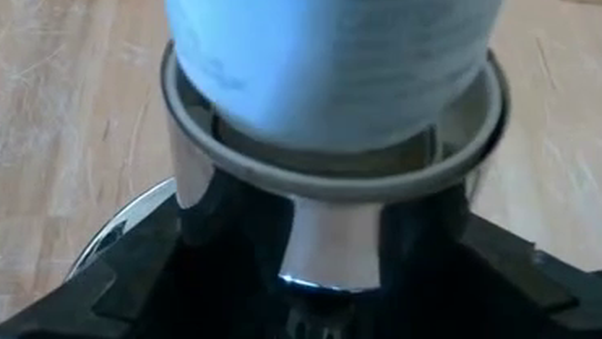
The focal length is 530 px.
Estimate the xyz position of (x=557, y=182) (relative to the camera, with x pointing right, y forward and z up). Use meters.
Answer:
(0.081, 0.178, -0.004)

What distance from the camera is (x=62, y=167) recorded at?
150 mm

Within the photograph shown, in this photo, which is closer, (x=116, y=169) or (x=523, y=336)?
(x=523, y=336)

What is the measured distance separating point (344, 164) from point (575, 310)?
1.21 inches

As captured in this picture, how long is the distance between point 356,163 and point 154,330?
0.033 meters

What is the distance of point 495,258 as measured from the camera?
3.06 inches

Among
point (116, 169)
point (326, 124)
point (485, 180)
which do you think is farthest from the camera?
point (485, 180)

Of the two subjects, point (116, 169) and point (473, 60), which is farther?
point (116, 169)

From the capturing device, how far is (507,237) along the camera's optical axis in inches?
3.36

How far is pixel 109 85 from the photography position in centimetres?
16.4

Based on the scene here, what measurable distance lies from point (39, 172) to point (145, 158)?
0.030 meters

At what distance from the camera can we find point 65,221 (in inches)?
5.64

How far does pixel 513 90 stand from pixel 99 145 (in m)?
0.142

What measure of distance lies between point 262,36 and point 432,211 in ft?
0.102

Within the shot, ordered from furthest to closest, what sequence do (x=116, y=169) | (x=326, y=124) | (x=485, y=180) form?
(x=485, y=180) → (x=116, y=169) → (x=326, y=124)

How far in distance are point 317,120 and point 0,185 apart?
120mm

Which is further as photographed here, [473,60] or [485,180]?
[485,180]

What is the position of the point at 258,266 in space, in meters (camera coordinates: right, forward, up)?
(-0.006, 0.073, -0.013)

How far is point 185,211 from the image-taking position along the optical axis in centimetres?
7.8

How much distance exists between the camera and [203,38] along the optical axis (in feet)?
0.195

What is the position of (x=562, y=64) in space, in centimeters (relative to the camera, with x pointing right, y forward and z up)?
(9.7, 20.3, 4.0)

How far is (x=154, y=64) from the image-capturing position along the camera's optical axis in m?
0.171

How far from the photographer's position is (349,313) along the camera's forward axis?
75 mm
